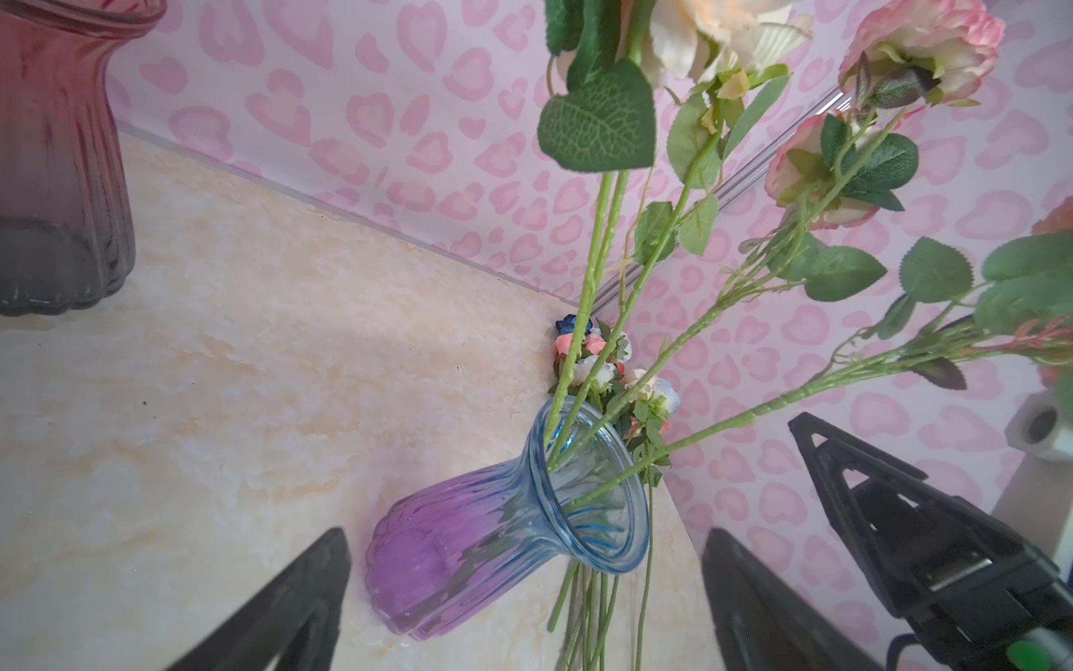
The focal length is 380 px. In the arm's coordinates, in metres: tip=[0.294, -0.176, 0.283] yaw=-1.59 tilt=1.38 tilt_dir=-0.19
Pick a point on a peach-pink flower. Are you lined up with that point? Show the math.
Peach-pink flower: pixel (948, 31)
Where the gripper would land if lowered straight down: below the picture
Gap right in the picture: about 0.132 m
Gap up in the picture: about 0.230 m
Picture right, in the arm's axes = (cos(yaw), sin(yaw)) = (cos(-1.59), sin(-1.59)) = (-0.019, -1.000)
Picture up, in the arm's axes = (-sin(yaw), cos(yaw)) = (1.000, -0.019)
Move = gap right * picture right + gap up * picture up = 0.132 * (-0.019, -1.000) + 0.230 * (1.000, -0.019) = (0.227, -0.136) m
New position = tip + move = (0.294, -0.176) + (0.227, -0.136) = (0.521, -0.312) m
Length of the move = sqrt(0.227^2 + (-0.136)^2) = 0.265 m
Lined up (within 0.02 m)? 0.265 >= 0.02, so no
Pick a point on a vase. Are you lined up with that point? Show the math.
Vase: pixel (478, 529)
Where the gripper would land if lowered straight down: below the picture
Gap right in the picture: about 0.083 m
Gap up in the picture: about 0.072 m
Picture right, in the arm's axes = (cos(yaw), sin(yaw)) = (cos(-1.59), sin(-1.59)) = (-0.019, -1.000)
Picture up, in the arm's axes = (-sin(yaw), cos(yaw)) = (1.000, -0.019)
Move = gap right * picture right + gap up * picture up = 0.083 * (-0.019, -1.000) + 0.072 * (1.000, -0.019) = (0.070, -0.084) m
New position = tip + move = (0.294, -0.176) + (0.070, -0.084) = (0.364, -0.260) m
Length of the move = sqrt(0.070^2 + (-0.084)^2) = 0.109 m
Lined up (within 0.02 m)? 0.109 >= 0.02, so no
